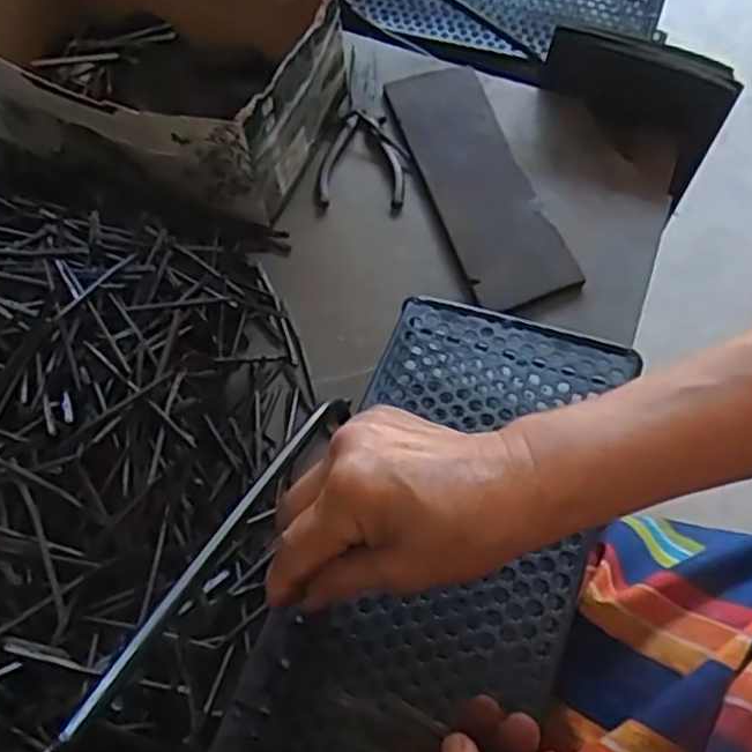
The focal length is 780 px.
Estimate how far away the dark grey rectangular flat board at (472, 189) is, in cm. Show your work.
Edges: (431, 70), (537, 303)
Actual size ≈ 21.1 cm
Apparent size = √((537 − 431)² + (303 − 70)²) = 256 px
Depth = focal length × actual size ÷ apparent size = 780 × 21.1 ÷ 256 = 64.3 cm
